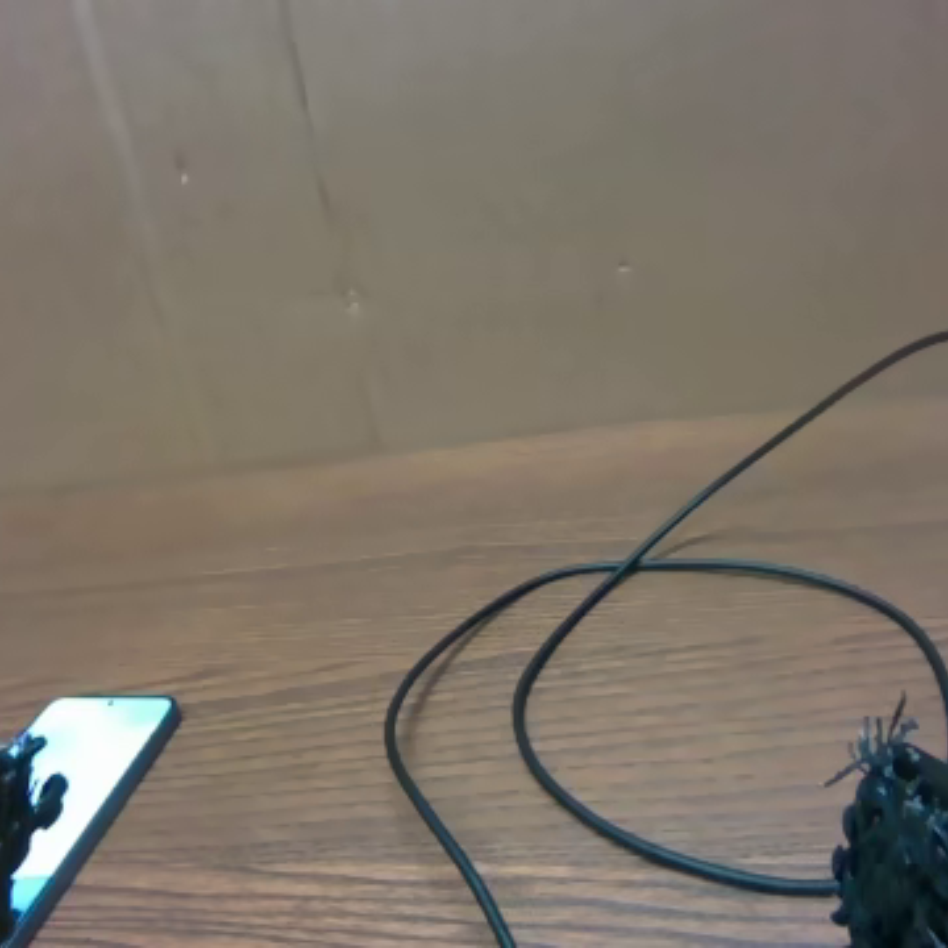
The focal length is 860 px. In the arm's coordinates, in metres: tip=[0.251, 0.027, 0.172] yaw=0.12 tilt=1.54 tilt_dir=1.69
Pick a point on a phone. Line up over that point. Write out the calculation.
Phone: at (106, 733)
Where the gripper would land: below the image
Error right in the image: about -0.199 m
Error up in the image: about 0.238 m
Image right, in the arm's axes = (cos(yaw), sin(yaw)) = (cos(0.12), sin(0.12)) = (0.993, 0.120)
Image up, in the arm's axes = (-sin(yaw), cos(yaw)) = (-0.120, 0.993)
Move = error right * image right + error up * image up = -0.199 * (0.993, 0.120) + 0.238 * (-0.120, 0.993) = (-0.226, 0.212) m
Goal = tip + move = (0.251, 0.027) + (-0.226, 0.212) = (0.025, 0.239) m
Length of the move = sqrt((-0.226)^2 + 0.212^2) = 0.310 m
Already lined up (within 0.02 m)? 0.310 >= 0.02, so no
